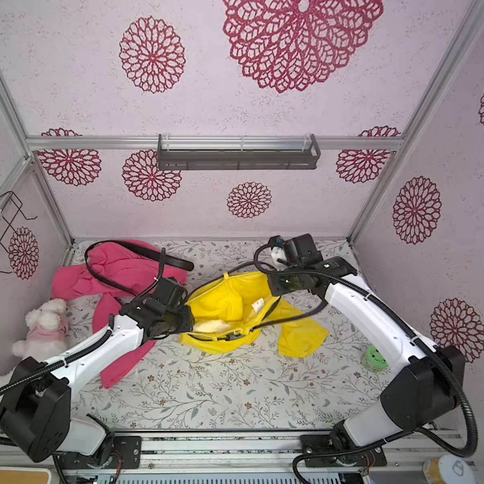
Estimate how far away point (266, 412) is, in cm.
81.8
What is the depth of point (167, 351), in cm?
93.1
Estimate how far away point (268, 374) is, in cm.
88.9
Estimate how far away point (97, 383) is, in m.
0.871
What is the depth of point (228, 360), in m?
0.911
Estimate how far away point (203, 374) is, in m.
0.886
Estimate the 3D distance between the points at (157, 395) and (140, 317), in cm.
36.0
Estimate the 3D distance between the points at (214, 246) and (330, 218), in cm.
47.8
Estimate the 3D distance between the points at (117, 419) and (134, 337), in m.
0.383
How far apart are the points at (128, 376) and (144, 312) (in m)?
0.366
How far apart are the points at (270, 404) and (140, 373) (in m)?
0.382
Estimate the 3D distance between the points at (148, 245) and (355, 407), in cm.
86.4
